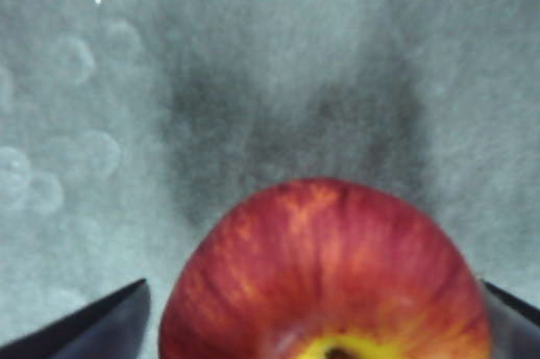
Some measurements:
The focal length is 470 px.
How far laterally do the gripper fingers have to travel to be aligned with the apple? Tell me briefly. Roughly 0.2 centimeters right for the apple.
